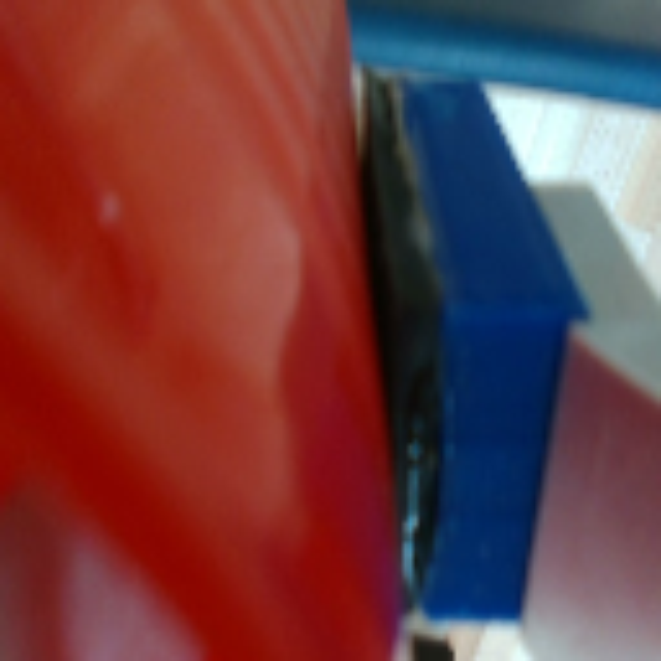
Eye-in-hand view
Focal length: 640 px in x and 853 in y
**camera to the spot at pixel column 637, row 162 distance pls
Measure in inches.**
16.6 in

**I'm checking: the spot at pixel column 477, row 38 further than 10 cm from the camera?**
Yes

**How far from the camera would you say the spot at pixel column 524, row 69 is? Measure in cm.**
26.2 cm

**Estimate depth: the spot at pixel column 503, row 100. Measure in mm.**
408 mm

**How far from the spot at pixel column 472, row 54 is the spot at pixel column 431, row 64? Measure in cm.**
1.7 cm

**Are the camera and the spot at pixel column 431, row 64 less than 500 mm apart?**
Yes

